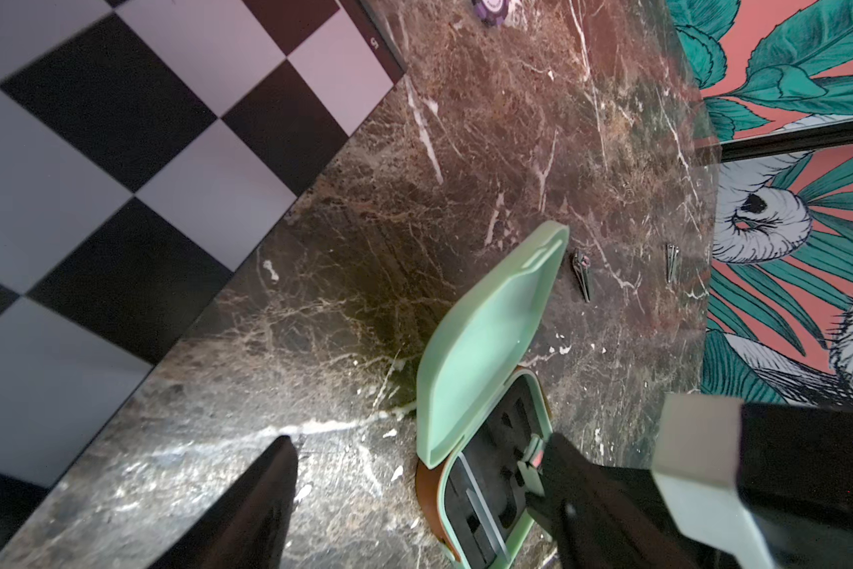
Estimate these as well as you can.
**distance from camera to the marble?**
266 mm

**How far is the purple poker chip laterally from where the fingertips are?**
54 mm right

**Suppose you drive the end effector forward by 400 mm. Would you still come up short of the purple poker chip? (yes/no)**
no

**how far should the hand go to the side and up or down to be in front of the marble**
98 mm right, then 64 mm up

